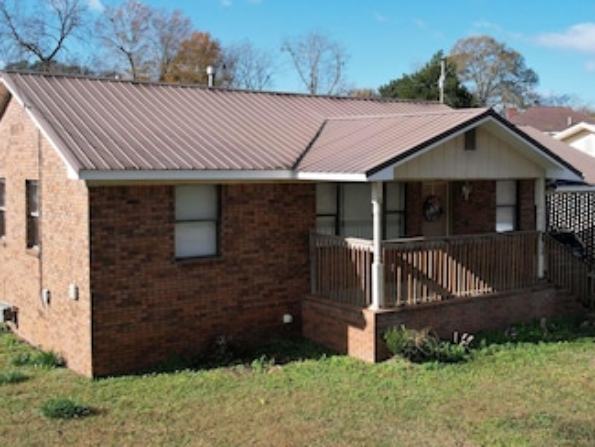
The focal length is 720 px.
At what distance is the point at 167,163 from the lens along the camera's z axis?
35.5 feet

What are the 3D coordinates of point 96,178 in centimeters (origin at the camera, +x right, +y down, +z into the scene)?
(-273, -62, 1003)

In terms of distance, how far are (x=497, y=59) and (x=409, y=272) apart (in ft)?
191

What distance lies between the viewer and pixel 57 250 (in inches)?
463

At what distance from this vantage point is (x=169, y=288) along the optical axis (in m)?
11.4

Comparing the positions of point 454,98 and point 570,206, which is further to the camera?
point 454,98

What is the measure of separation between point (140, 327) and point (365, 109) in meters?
8.23

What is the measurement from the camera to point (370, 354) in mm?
11131

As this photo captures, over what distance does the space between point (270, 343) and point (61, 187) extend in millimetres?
4168

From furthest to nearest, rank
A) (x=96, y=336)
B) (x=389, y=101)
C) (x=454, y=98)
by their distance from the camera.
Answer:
1. (x=454, y=98)
2. (x=389, y=101)
3. (x=96, y=336)

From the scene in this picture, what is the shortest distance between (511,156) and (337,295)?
13.5 ft

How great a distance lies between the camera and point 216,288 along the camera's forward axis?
11.8 meters

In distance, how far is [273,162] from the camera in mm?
12006

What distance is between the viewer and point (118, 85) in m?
14.3

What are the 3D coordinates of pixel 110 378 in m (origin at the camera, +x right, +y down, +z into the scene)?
(-2.67, 2.22, 10.77)

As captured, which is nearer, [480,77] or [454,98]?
[454,98]

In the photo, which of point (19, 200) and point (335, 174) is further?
point (19, 200)

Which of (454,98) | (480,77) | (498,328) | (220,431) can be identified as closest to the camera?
(220,431)

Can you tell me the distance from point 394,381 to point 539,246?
198 inches

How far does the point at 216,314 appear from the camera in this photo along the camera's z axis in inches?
466

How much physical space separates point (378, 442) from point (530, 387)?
303 centimetres

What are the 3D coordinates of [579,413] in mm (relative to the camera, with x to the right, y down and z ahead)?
(3448, 2314, 8728)

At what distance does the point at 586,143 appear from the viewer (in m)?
24.9
